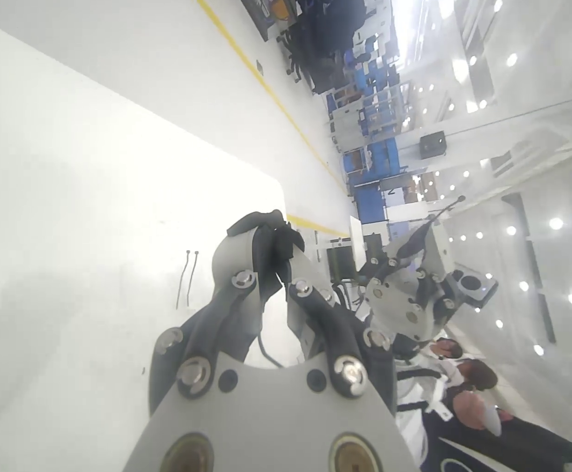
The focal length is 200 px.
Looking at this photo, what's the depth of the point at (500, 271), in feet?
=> 17.8 feet.
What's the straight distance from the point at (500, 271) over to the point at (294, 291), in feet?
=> 25.0 feet.
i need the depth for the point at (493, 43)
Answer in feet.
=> 14.4 feet.
